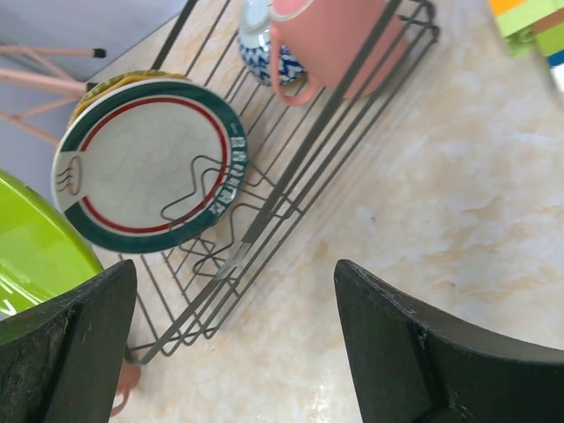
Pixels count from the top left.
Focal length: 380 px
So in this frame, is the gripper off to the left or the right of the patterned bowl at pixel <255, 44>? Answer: Left
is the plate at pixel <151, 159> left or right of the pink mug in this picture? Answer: Left
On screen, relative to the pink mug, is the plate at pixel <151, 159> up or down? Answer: Down
